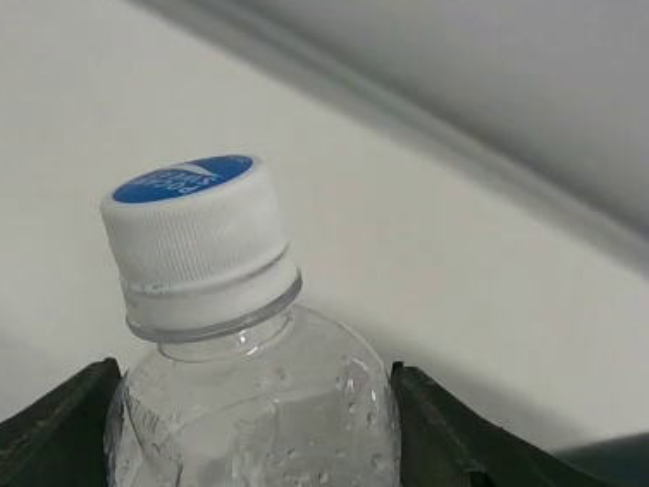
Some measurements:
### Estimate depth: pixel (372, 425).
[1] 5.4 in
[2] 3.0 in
[1]

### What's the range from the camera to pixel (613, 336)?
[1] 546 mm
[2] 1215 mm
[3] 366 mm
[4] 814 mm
[1]

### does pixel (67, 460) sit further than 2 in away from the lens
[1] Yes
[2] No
[1]

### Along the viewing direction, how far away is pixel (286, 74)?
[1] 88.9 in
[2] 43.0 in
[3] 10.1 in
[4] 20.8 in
[4]

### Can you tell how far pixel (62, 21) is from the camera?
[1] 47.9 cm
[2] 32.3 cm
[1]

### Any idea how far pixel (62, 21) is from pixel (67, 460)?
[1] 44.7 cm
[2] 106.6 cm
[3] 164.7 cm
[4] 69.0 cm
[1]

